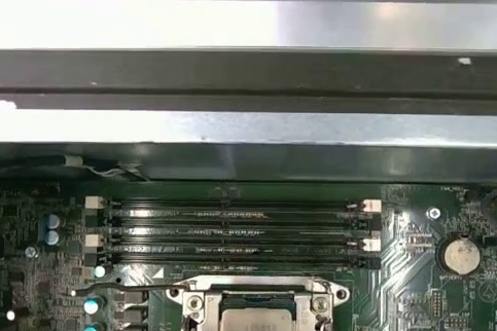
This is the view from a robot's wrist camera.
Which side of the image has the round coin battery near (458, 256) in it, right or left? -> right
If this photo were flipped top-to-bottom, on which side of centre would the round coin battery near (458, 256) be: right or left? -> right
